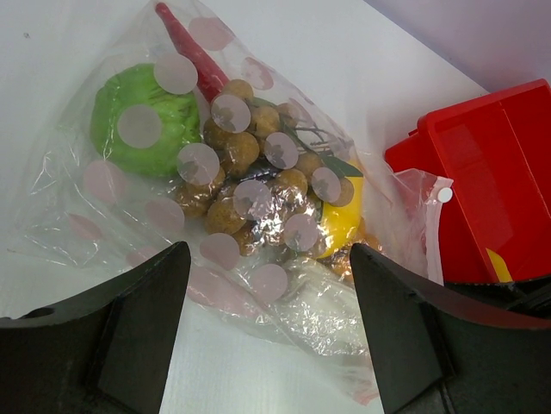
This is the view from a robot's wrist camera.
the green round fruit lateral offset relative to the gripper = 8cm to the left
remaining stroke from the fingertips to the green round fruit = 9cm
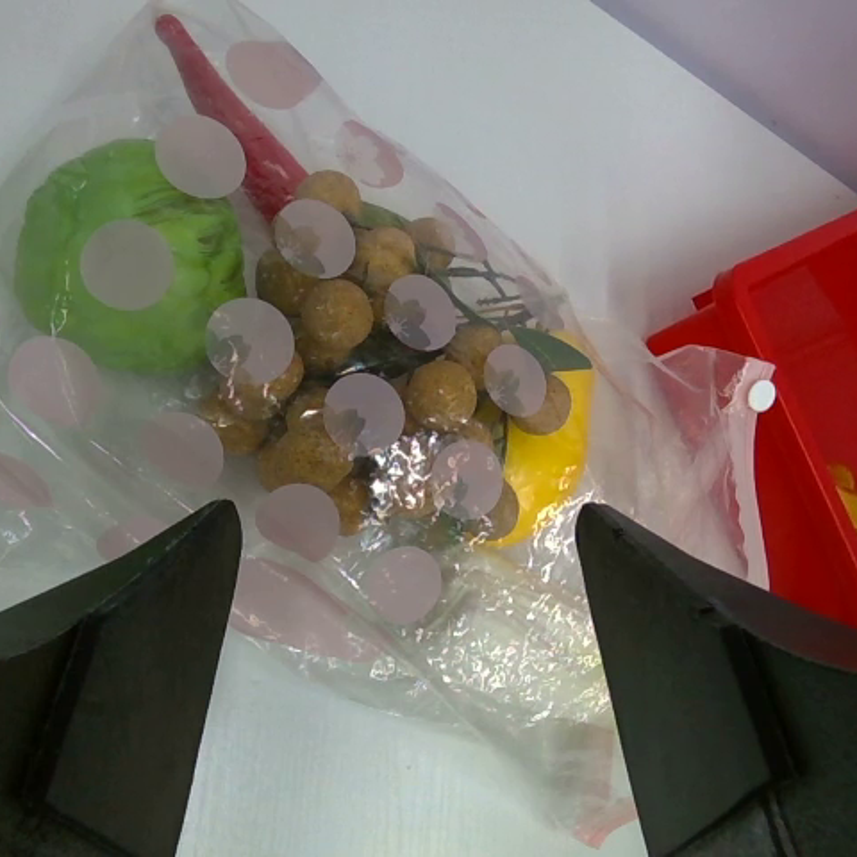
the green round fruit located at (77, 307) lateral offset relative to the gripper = 10cm to the left
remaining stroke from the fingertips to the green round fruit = 8cm
